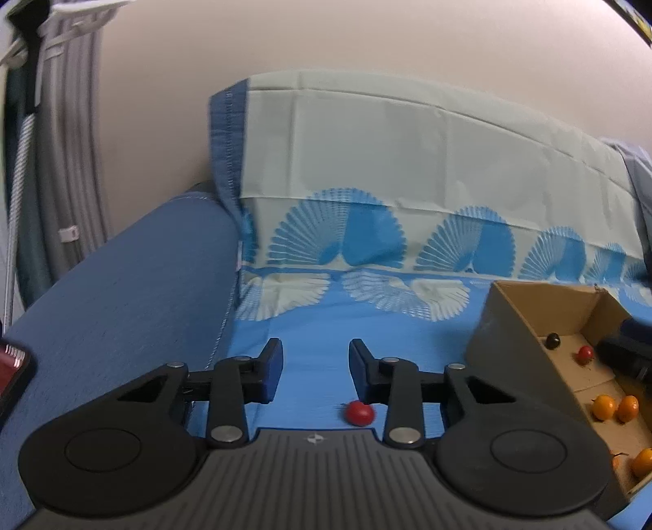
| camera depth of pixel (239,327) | 485 millimeters |
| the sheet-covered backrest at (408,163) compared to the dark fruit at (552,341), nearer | the dark fruit |
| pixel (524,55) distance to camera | 567 millimeters |
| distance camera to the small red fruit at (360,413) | 318 millimeters |
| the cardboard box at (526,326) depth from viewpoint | 287 millimeters |
